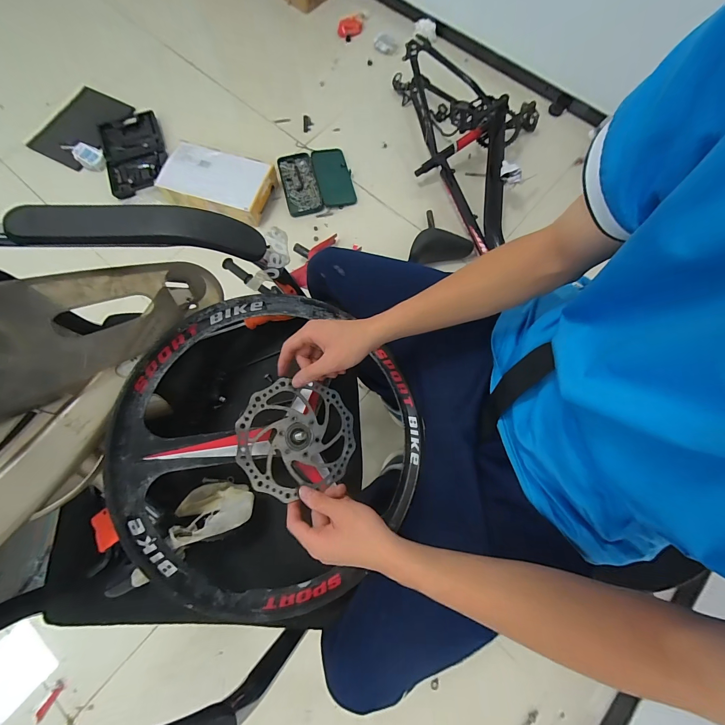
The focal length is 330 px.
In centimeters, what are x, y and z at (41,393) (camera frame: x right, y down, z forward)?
(-34.7, 3.3, 35.6)

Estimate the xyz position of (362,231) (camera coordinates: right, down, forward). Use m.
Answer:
(-0.001, -0.451, 1.136)

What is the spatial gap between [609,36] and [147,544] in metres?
2.028

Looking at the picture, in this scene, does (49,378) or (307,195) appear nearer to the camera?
(49,378)

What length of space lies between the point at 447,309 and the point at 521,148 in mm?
1224

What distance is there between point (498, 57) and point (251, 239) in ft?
5.041

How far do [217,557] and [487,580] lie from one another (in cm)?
33.2

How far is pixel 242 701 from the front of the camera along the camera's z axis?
32.5 cm

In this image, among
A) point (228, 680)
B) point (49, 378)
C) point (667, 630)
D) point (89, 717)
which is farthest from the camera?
point (228, 680)

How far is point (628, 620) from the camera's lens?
0.258 m

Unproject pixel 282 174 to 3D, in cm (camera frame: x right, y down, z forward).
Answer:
(-28.5, -67.2, 117.7)

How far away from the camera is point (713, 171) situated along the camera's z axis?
191 millimetres

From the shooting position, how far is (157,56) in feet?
3.970

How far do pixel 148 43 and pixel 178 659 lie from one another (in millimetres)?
2031

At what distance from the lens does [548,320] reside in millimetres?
427

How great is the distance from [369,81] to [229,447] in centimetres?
156.1

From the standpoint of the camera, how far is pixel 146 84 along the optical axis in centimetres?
124.6

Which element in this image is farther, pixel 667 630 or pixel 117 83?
pixel 117 83

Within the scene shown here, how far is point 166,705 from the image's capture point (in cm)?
82.7

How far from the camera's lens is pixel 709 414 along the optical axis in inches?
8.37

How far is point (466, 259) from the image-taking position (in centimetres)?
108.6

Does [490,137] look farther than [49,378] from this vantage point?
Yes

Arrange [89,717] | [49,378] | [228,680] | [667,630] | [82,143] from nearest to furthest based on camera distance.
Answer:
[667,630] → [49,378] → [89,717] → [228,680] → [82,143]
